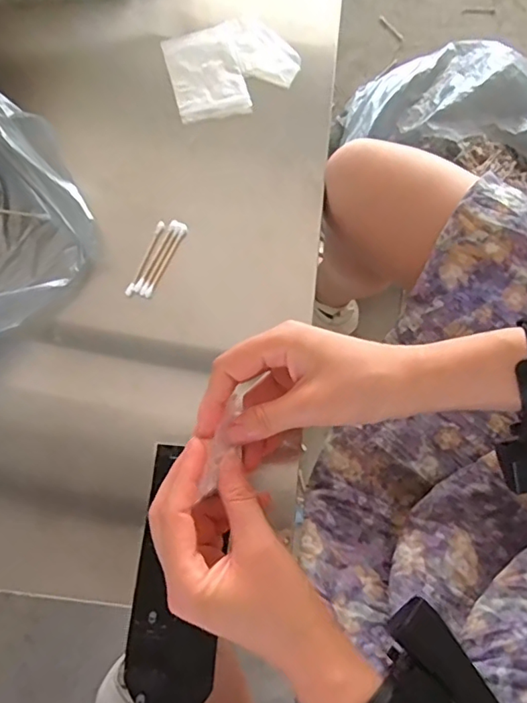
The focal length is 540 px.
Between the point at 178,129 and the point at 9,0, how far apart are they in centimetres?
24.9

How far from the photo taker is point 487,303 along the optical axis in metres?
0.41

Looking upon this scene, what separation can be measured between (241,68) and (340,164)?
0.520 feet

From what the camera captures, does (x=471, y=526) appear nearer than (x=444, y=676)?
No

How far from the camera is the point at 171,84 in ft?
1.68

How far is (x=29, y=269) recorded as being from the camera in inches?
17.55

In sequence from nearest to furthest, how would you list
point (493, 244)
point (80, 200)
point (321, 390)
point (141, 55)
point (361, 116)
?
1. point (321, 390)
2. point (493, 244)
3. point (80, 200)
4. point (141, 55)
5. point (361, 116)

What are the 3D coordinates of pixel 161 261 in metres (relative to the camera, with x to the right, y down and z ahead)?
(-0.085, -0.075, 0.450)

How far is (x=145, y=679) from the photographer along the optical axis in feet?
1.16

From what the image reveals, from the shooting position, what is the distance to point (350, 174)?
1.458 feet

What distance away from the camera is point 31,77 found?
1.843ft

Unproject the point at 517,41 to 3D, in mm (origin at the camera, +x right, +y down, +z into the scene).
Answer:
(576, -701, 1216)

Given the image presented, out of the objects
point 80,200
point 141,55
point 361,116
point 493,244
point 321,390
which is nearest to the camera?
point 321,390

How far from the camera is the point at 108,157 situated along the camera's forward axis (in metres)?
0.50

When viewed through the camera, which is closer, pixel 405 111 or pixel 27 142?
pixel 27 142

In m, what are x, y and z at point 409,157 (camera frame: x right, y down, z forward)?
(0.117, -0.155, 0.431)

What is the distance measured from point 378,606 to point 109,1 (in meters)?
0.64

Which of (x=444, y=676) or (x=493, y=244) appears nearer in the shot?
(x=444, y=676)

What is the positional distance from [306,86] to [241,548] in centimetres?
42.7

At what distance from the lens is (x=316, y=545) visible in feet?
1.34

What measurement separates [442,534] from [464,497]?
0.03 metres

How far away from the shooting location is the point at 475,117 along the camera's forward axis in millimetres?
990

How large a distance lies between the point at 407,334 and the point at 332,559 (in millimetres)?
189
